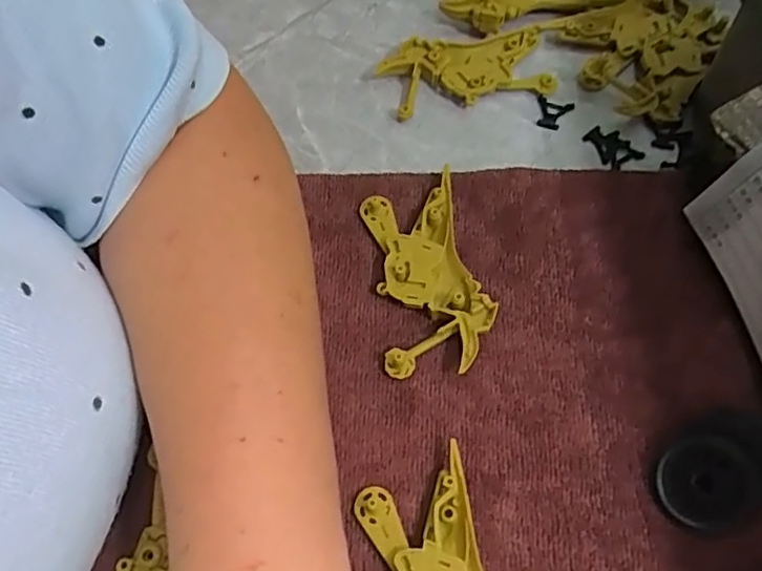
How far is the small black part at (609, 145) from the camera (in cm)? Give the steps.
Endpoints: (596, 125), (638, 160)
Real size ≈ 3.0 cm
Size in the image = √((638 - 596)² + (160 - 125)²) = 55 px
Focal length ≈ 650 px
Depth = focal length × real size / size in the image = 650 × 3.0 / 55 = 35.5 cm
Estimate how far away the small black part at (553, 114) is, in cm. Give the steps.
Endpoints: (536, 97), (575, 107)
Real size ≈ 2.2 cm
Size in the image = √((575 - 536)² + (107 - 97)²) = 40 px
Depth = focal length × real size / size in the image = 650 × 2.2 / 40 = 35.8 cm
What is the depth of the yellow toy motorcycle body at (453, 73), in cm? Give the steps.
Endpoints: (373, 73), (538, 42)
Real size ≈ 9.7 cm
Size in the image = √((538 - 373)² + (73 - 42)²) = 168 px
Depth = focal length × real size / size in the image = 650 × 9.7 / 168 = 37.5 cm
